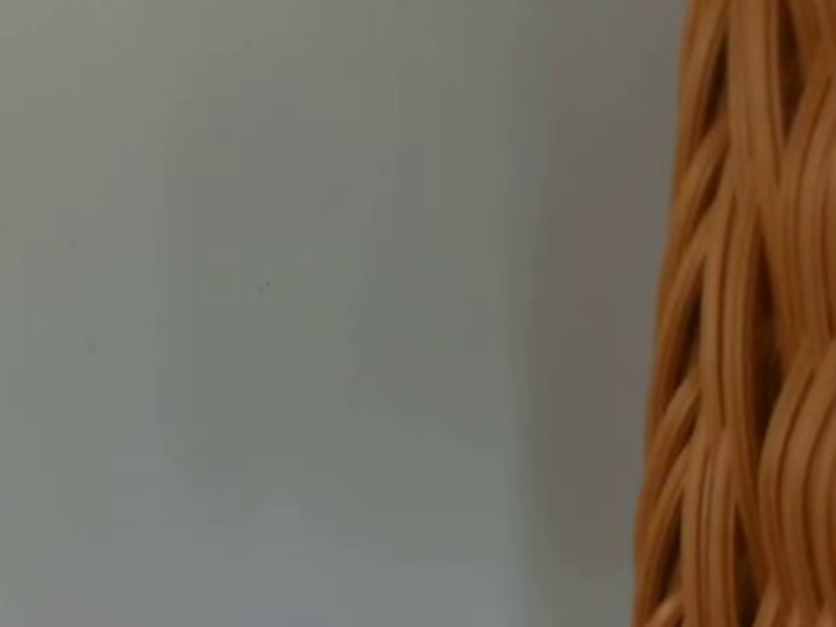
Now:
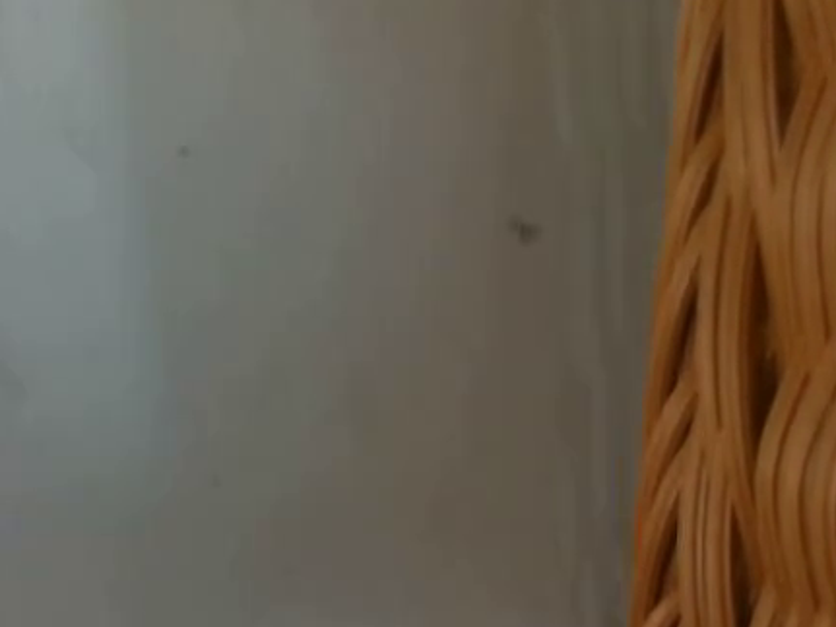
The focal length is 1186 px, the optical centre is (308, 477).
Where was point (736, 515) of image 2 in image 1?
moved
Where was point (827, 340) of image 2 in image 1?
moved
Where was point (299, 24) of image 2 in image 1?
out of view
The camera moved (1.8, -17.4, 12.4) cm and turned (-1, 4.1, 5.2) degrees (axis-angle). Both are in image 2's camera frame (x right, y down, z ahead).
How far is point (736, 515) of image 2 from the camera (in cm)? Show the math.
In image 1: it moved, so can't triangulate
Depth by eye ~ 10.8 cm
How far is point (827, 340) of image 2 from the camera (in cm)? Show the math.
In image 1: it moved, so can't triangulate
Depth by eye ~ 9.8 cm
